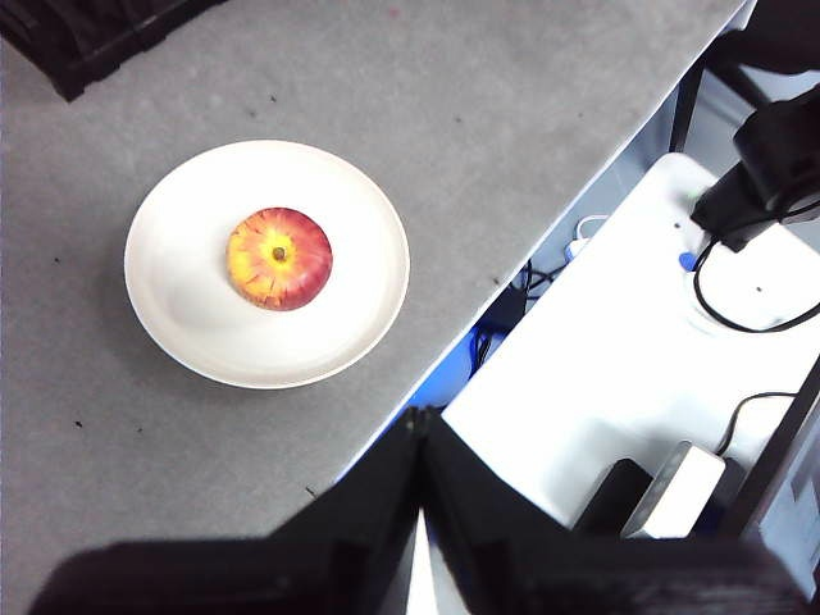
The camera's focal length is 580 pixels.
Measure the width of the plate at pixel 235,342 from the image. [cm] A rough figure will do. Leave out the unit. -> 20
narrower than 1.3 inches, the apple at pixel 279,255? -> No.
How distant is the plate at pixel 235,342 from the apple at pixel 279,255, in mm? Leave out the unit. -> 75
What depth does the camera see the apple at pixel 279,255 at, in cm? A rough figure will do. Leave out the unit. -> 39
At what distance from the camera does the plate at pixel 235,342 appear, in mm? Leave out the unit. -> 414
